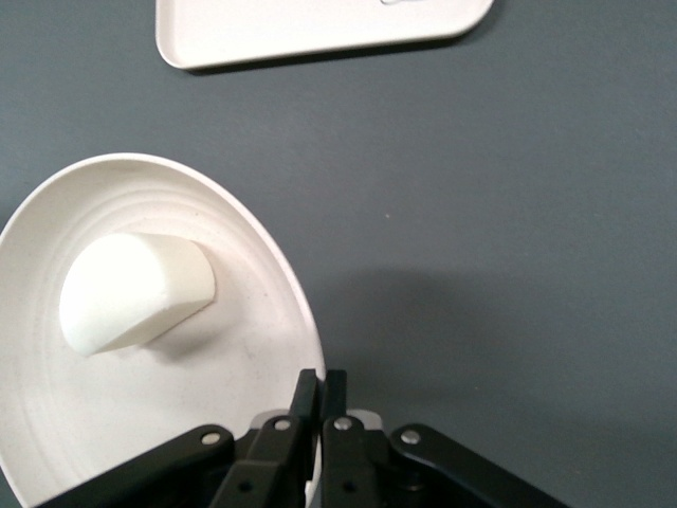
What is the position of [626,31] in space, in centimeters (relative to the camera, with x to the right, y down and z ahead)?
(19.4, -15.3, 27.6)

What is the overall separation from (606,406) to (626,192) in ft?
0.50

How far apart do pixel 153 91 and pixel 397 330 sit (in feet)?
1.07

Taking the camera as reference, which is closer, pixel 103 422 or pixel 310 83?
pixel 103 422

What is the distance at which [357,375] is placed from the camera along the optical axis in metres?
0.34

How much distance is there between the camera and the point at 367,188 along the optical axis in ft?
1.10

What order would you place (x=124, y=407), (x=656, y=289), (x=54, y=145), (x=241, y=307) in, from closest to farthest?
(x=241, y=307) → (x=124, y=407) → (x=656, y=289) → (x=54, y=145)

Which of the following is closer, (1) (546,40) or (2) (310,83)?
(1) (546,40)

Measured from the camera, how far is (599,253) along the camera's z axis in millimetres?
286

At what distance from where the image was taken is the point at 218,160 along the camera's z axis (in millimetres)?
380

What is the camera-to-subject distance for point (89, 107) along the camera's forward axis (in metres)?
0.43

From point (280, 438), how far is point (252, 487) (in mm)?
26

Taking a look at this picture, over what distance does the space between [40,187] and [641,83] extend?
36.0cm

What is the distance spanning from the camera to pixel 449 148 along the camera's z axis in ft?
1.04

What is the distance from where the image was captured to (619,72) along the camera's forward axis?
0.28m

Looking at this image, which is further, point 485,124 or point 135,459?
point 485,124

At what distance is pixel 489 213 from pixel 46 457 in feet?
1.02

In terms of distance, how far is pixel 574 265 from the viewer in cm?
29.1

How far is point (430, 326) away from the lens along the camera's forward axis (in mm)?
324

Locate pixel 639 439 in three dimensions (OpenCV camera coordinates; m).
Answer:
(0.207, 0.128, 0.282)

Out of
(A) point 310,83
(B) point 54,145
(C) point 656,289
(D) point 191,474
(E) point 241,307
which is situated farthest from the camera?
(B) point 54,145

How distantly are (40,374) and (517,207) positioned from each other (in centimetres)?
31.6

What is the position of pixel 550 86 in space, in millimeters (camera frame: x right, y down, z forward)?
(151, -122, 292)
